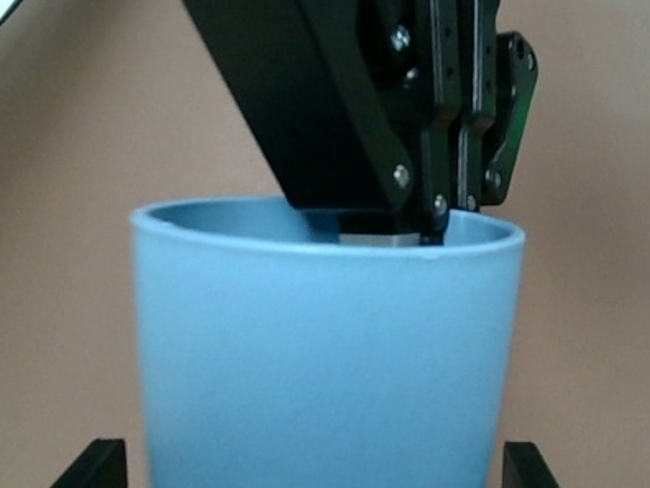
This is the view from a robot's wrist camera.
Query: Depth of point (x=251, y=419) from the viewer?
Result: 13.1cm
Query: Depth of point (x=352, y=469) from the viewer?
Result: 13.3cm
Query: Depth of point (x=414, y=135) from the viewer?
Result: 16.5cm
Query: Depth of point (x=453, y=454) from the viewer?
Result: 14.2cm
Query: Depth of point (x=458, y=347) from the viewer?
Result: 13.5cm
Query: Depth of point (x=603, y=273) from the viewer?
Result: 54.6cm
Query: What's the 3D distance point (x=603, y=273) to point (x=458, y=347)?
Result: 46.4cm
